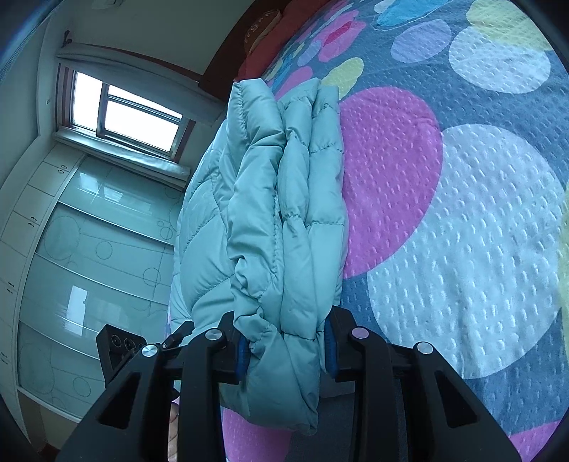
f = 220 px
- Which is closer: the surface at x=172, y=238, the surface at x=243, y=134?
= surface at x=243, y=134
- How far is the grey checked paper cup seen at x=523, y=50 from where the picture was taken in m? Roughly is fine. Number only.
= no grey checked paper cup in view
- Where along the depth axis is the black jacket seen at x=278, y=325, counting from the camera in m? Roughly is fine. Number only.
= not found
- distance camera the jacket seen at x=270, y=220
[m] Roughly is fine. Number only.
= 0.10
